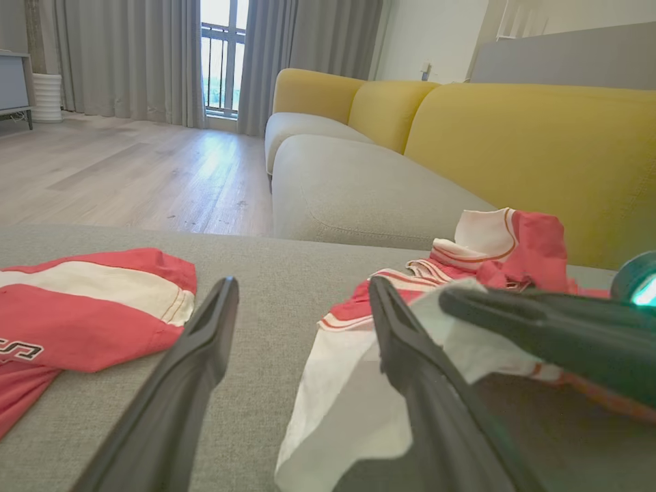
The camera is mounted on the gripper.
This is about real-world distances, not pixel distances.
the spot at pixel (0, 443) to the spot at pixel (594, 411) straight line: 366 mm.
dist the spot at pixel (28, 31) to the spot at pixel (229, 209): 2398 mm.
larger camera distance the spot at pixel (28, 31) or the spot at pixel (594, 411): The spot at pixel (28, 31).
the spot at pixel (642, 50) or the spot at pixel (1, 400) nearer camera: The spot at pixel (1, 400).
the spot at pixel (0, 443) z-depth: 142 mm.
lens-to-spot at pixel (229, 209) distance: 1510 mm.
